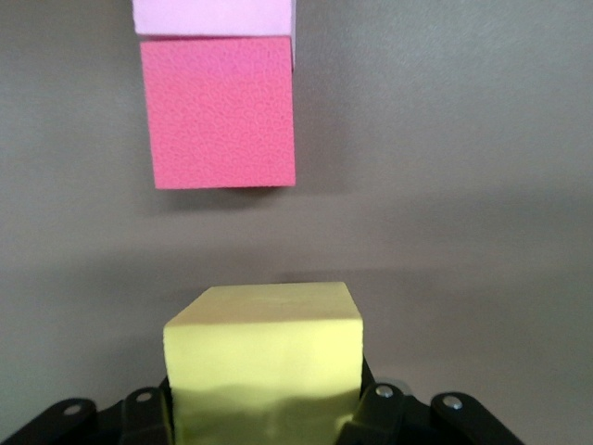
Query: How far does the camera sit from point [384, 74]? Reply in plain English.
Result: The camera depth at point [384, 74] is 198 millimeters.
Query: Which is farther from the spot the photo was taken from, point [275, 168] or point [479, 156]? Reply in plain English.
Result: Depth comparison of point [275, 168] and point [479, 156]: the farther is point [479, 156].
Query: What distance is there between point [479, 156] and point [423, 426]? Reply in plain English.
Result: Point [479, 156] and point [423, 426] are 158 millimeters apart.
Query: Please compute the straight-line distance between point [533, 286] and point [384, 74]. Reply in plain English.
Result: Point [533, 286] and point [384, 74] sit about 156 millimeters from each other.
Query: Relative to the camera, is point [483, 225] farther off than point [423, 426]? Answer yes or no.
Result: yes
Query: Check whether the distance from the camera to point [452, 255] exceeds 300 millimeters. Answer yes or no.
Result: no
Query: How far are point [275, 168] and point [483, 225] from each other? Reply in plain English.
Result: Straight-line distance, point [275, 168] to point [483, 225]: 136 millimeters.
